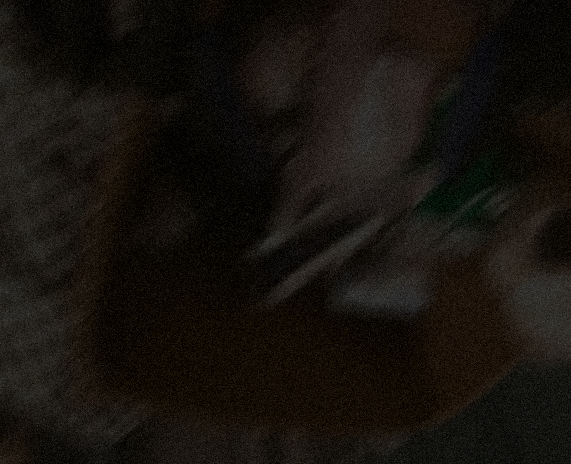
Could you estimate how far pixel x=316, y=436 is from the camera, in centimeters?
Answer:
175.1 cm
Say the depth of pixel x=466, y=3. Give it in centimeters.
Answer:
22.2 cm
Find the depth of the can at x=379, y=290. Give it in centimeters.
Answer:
28.3 cm
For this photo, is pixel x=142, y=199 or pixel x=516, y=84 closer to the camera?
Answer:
pixel x=516, y=84
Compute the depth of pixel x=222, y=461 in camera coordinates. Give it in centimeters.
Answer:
136.3 cm
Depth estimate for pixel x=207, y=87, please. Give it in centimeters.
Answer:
8.1 cm
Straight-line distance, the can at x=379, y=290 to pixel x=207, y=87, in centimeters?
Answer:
23.5 cm
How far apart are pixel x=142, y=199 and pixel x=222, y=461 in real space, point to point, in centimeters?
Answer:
150.8 cm
